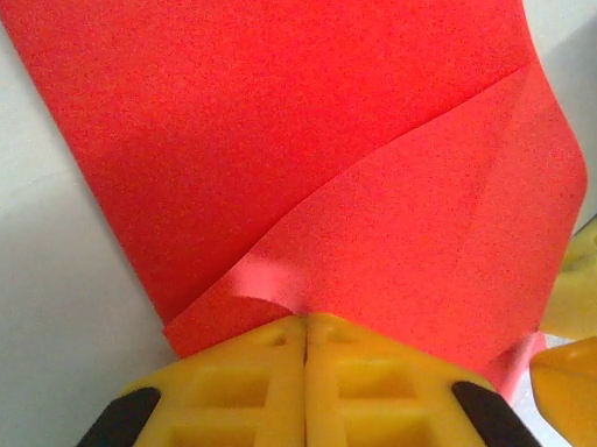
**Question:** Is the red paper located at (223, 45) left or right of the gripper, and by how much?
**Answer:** Around 1.3cm left.

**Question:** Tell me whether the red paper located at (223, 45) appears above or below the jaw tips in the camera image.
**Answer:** The red paper located at (223, 45) appears above the jaw tips in the camera image.

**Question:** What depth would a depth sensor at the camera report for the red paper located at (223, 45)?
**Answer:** Close to 7.3cm.

